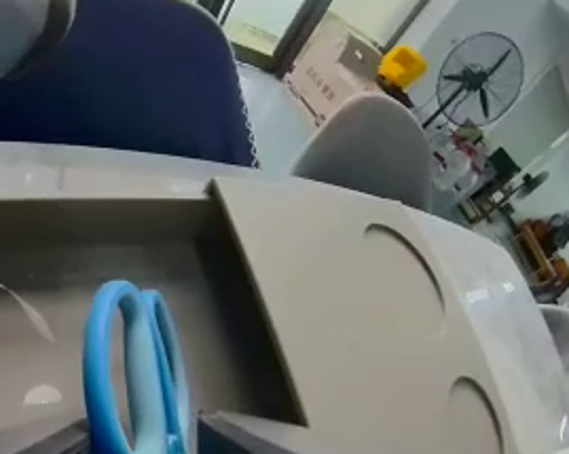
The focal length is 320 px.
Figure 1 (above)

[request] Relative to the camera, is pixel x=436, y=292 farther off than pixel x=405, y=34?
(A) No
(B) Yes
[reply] A
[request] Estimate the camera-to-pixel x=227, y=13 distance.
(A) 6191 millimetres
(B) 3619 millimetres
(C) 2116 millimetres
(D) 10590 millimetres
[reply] C
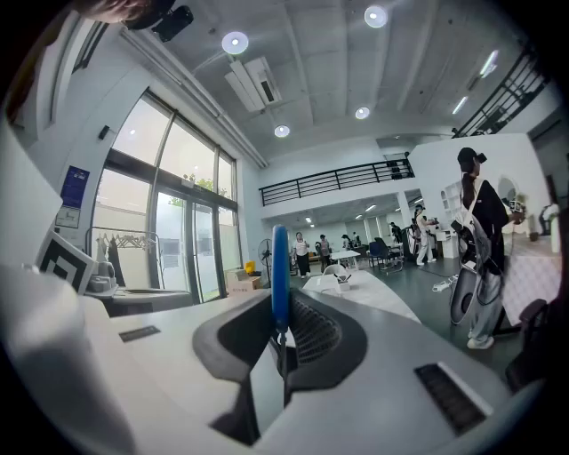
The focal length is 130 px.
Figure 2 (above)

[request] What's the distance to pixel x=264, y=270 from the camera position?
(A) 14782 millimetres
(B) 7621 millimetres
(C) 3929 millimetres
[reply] C
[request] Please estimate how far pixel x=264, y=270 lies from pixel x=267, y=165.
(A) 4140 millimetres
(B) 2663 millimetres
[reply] A
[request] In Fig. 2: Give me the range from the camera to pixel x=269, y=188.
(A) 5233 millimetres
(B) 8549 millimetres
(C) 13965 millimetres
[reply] A
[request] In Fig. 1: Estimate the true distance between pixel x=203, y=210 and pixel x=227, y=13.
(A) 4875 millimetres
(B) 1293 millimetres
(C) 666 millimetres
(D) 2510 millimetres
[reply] D
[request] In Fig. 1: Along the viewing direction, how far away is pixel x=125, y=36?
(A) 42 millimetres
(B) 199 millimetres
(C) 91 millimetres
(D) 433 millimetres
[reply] B
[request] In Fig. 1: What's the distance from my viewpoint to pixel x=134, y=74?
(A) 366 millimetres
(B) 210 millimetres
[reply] B
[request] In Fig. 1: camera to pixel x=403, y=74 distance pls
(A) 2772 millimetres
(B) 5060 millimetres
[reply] A
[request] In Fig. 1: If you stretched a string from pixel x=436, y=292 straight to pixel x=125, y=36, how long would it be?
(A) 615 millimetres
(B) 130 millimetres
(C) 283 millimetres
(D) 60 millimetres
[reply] C
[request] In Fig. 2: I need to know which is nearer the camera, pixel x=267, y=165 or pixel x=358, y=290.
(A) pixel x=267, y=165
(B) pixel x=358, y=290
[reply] B
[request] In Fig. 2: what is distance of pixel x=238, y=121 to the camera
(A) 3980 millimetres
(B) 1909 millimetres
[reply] A
